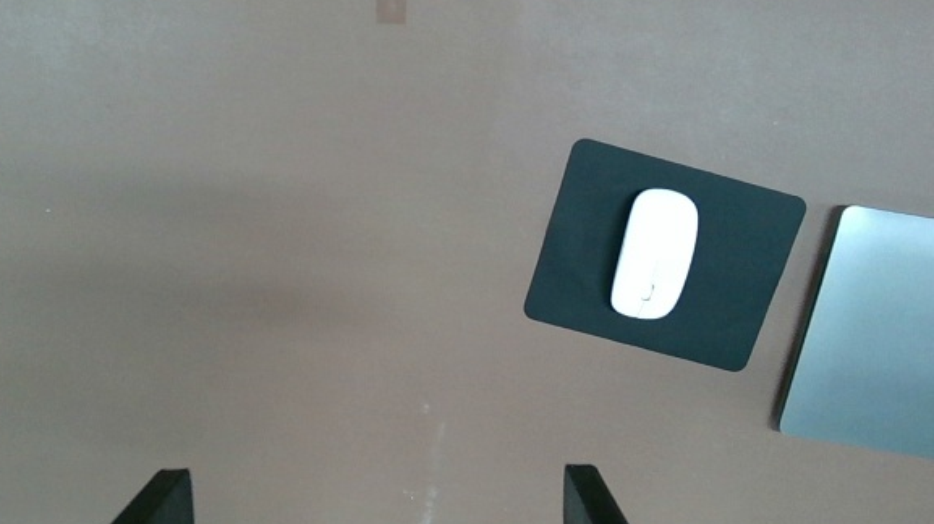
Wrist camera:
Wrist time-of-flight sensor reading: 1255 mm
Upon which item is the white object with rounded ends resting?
It is resting on the dark rectangular pad.
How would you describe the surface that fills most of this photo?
A plain, brownish-grey flat surface
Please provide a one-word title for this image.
Workspace
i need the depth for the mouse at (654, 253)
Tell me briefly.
The mouse at (654, 253) appears at a camera distance of 52 centimeters.
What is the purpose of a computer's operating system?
It manages the computer's hardware and provides services on which other programs run.
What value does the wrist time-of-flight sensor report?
1255 mm
